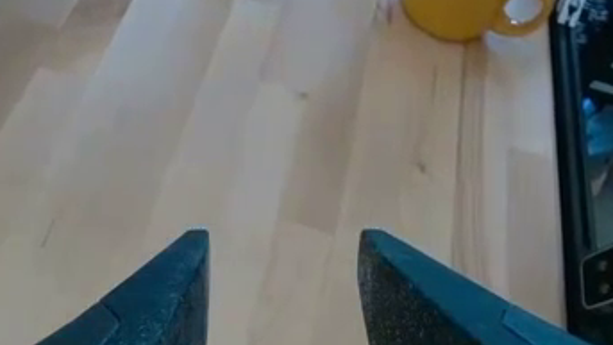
Q: How much deeper does pixel (336,36) sit in the image than pixel (24,127)?
A: 13.6 cm.
Q: Compute the depth of pixel (461,95) in camera coordinates.
A: 58.3 cm.
Q: Find the depth of pixel (167,111).
A: 49.0 cm.
Q: Next: pixel (36,176) or pixel (379,104), which is closer to the camera?
A: Pixel (36,176).
